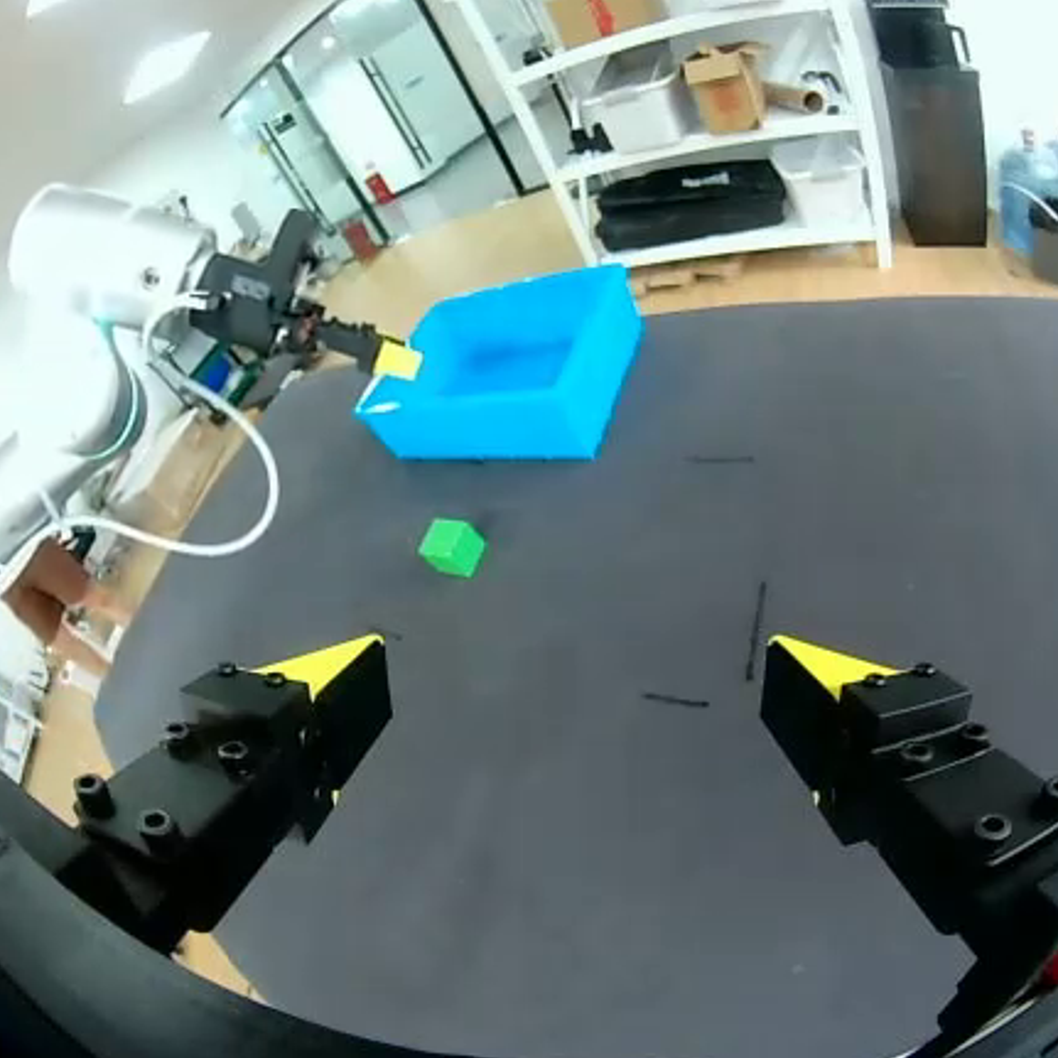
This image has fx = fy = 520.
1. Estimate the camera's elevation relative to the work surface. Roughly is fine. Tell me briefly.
It's 10 in up.
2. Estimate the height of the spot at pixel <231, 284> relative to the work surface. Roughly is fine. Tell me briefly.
Its height is 9 in.
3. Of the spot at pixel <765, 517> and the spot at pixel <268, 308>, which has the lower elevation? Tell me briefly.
The spot at pixel <765, 517> is lower.
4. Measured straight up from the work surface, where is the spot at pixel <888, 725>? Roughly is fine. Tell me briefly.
It's 7 in up.
